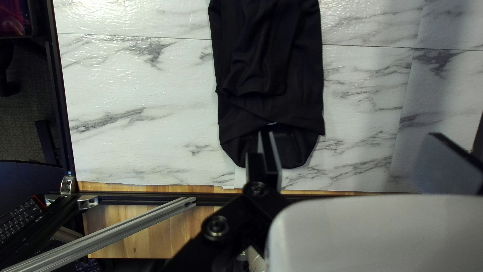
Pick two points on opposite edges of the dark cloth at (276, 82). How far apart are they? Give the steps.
Physical size ≈ 18.6 cm
Endpoints: (216, 85), (323, 81)
Apparent size = √((323 - 216)² + (85 - 81)²) = 107 px
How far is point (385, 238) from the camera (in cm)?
6.7
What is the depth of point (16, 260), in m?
0.346
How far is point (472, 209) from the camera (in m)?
0.075
